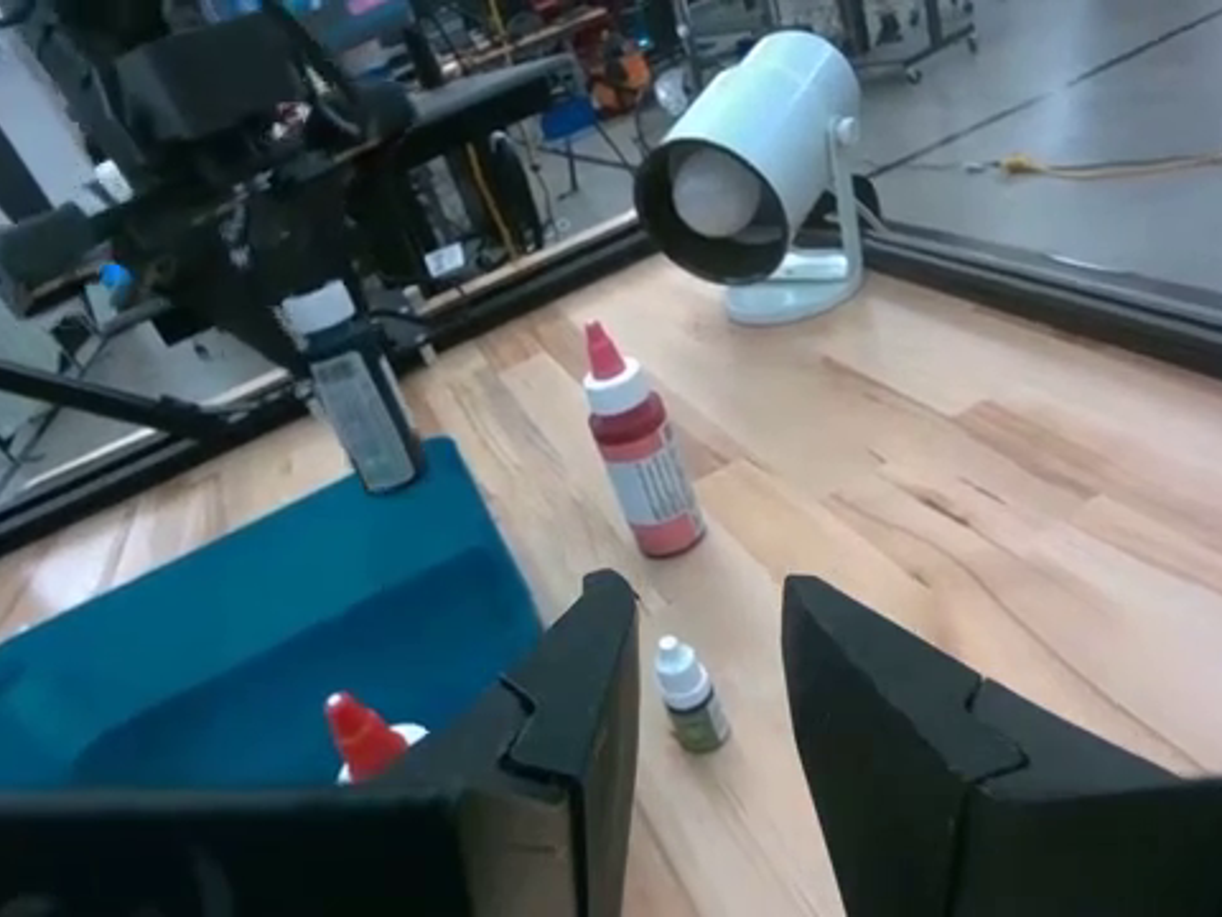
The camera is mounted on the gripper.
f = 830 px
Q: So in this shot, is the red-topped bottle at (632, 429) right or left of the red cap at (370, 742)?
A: right
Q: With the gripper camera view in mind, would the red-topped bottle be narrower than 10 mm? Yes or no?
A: no
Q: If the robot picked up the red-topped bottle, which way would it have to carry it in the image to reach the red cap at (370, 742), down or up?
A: down
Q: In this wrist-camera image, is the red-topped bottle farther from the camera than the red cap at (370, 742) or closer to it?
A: farther
